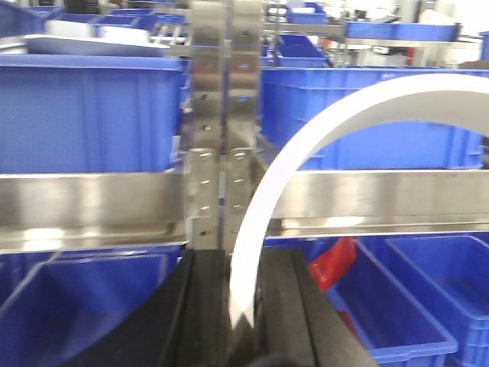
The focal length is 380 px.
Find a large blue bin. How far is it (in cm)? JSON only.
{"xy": [79, 114], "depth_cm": 48.1}
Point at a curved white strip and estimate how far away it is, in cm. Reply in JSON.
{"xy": [445, 99], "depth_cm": 12.9}
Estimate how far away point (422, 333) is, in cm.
109.0
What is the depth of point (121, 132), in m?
0.484
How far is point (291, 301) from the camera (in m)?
0.087
